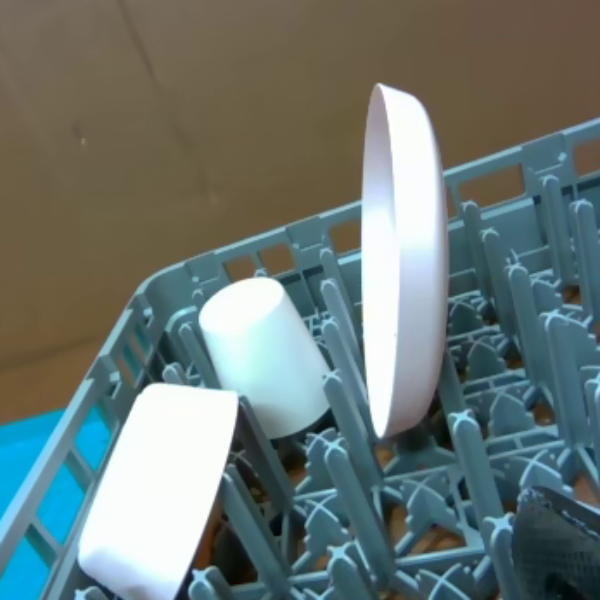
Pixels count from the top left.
My fingers reach the plate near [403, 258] once I move 0.059 m right, 0.001 m up and 0.127 m forward.
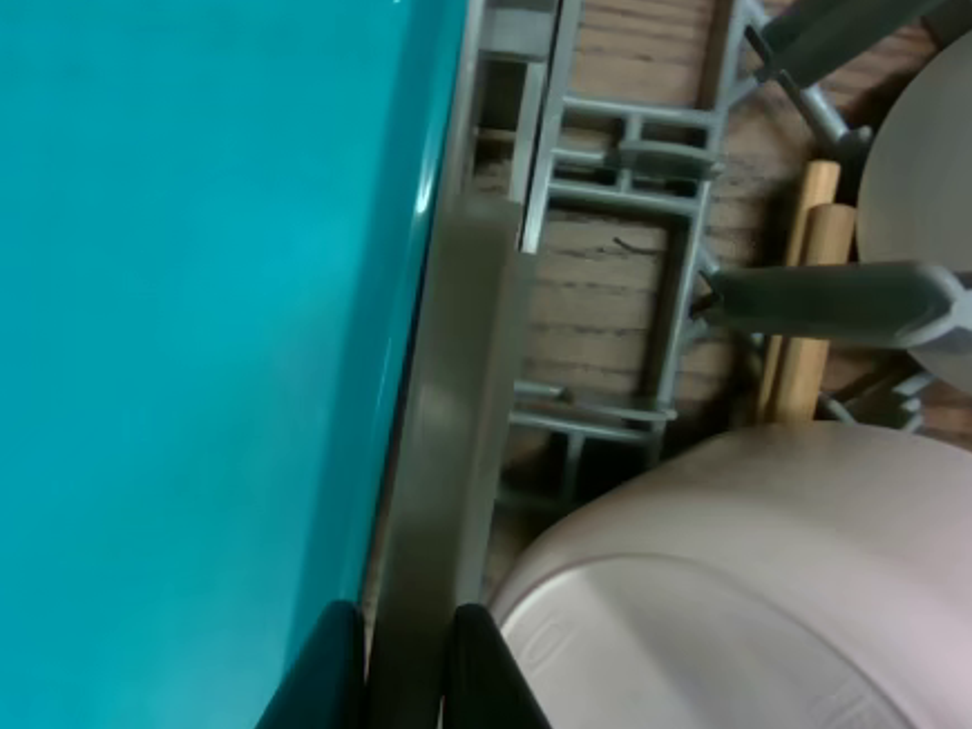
My fingers reach the upturned pinkish bowl near [812, 607] once I move 0.050 m right, 0.009 m up and 0.003 m back.
